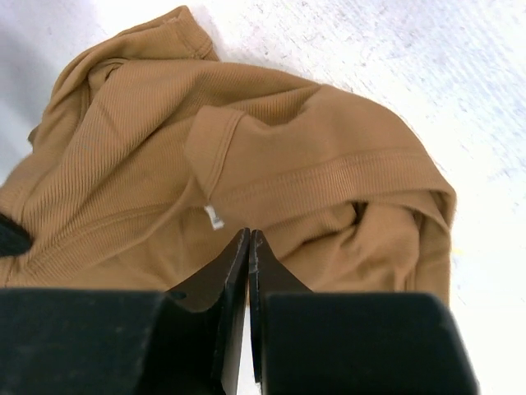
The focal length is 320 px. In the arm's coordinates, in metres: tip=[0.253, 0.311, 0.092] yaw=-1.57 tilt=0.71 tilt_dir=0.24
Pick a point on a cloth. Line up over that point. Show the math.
Cloth: pixel (156, 132)
Spot straight below the gripper: (260, 225)
Error right in the picture ≈ -0.065 m
Error up in the picture ≈ 0.049 m
Picture right, in the arm's axes = (cos(yaw), sin(yaw)) = (cos(-1.57), sin(-1.57)) = (0.001, -1.000)
Picture up, in the arm's axes = (-sin(yaw), cos(yaw)) = (1.000, 0.001)
Move = error right × picture right + error up × picture up = -0.065 × (0.001, -1.000) + 0.049 × (1.000, 0.001) = (0.049, 0.065) m
Target = tip + move = (0.253, 0.311) + (0.049, 0.065) = (0.302, 0.376) m
Distance to move = √(0.049² + 0.065²) = 0.081 m
Already lined up (within 0.02 m)? 0.081 ≥ 0.02, so no
